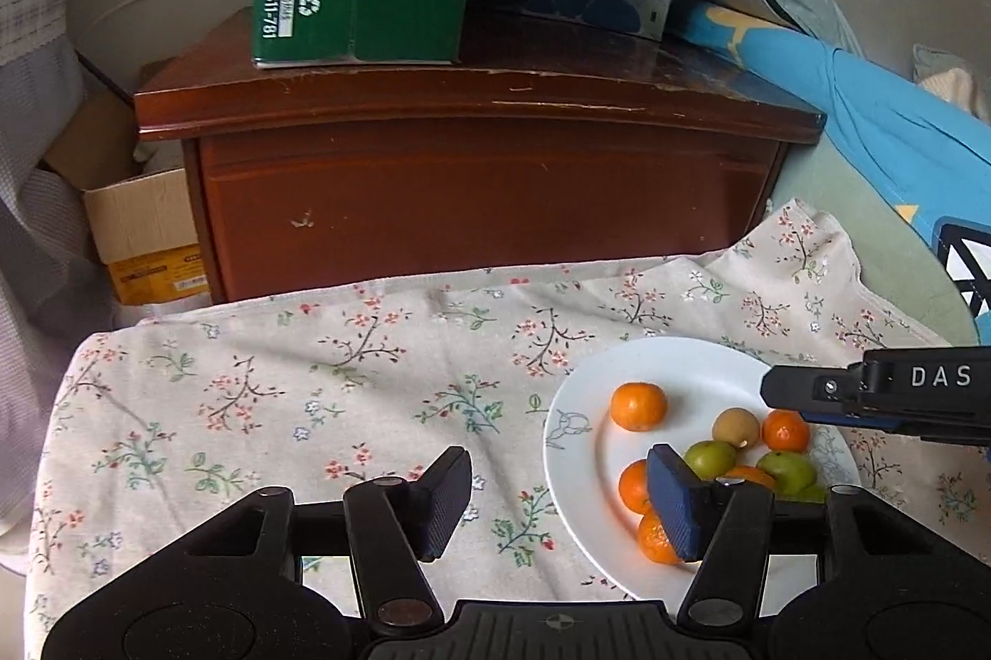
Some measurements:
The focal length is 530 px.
The side of the image the blue cushion at pixel 938,159 must move toward to reach the orange at pixel 637,406 is the left.
The side of the image the brown wooden cabinet at pixel 490,173 must move toward to reach the cardboard box at pixel 141,237 is the left.
direction to move the white plate at pixel 693,362 to reach the blue cushion at pixel 938,159, left or right: right
Which way the blue cushion at pixel 938,159 moves to reach the floral cloth at pixel 348,380, left or right in the image: left.
The brown wooden cabinet at pixel 490,173 is the target; the vertical direction the white plate at pixel 693,362 needs to travel in the image is up.
In image terms, the vertical direction the blue cushion at pixel 938,159 must move to reach the orange at pixel 637,406 is down.
